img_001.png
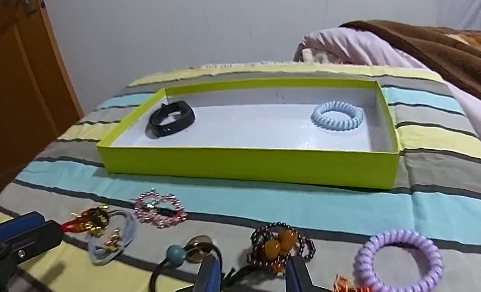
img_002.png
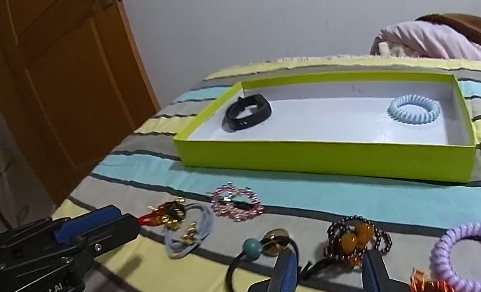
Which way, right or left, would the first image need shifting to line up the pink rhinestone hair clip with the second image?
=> right
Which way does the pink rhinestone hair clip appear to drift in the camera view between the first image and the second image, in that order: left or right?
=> right
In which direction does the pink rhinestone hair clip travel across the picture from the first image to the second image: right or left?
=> right
